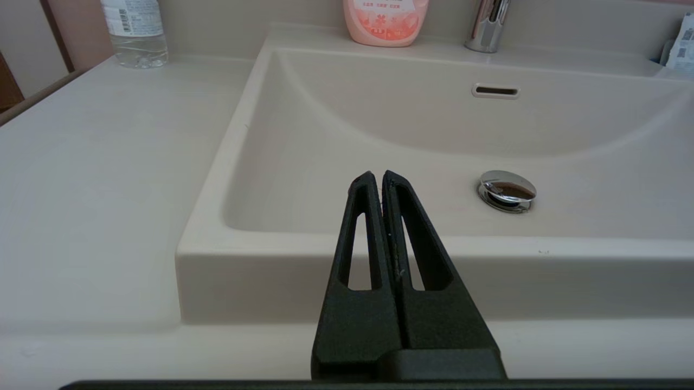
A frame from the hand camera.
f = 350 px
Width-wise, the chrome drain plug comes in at 2.7 inches.
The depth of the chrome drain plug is 17.0 inches.
